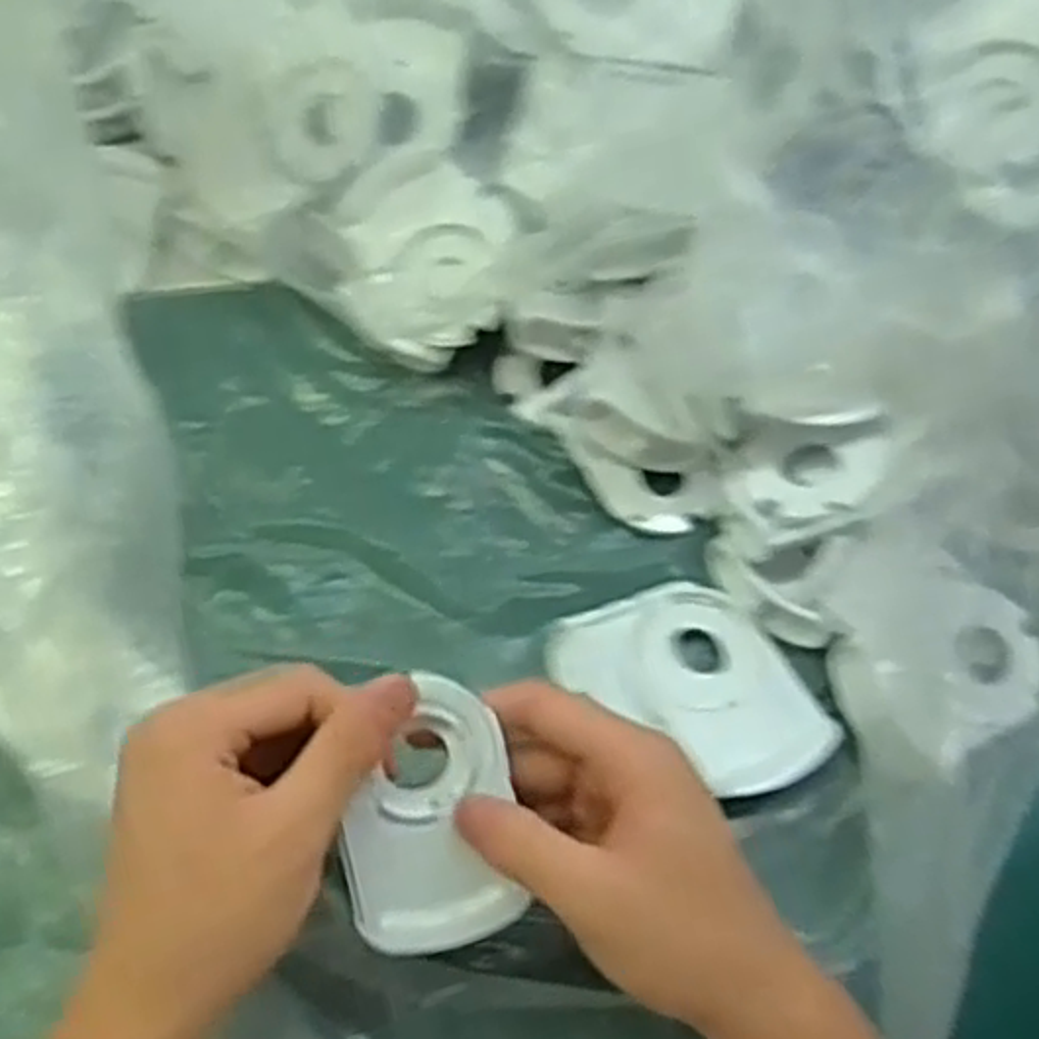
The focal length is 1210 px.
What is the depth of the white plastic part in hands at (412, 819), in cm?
38.2
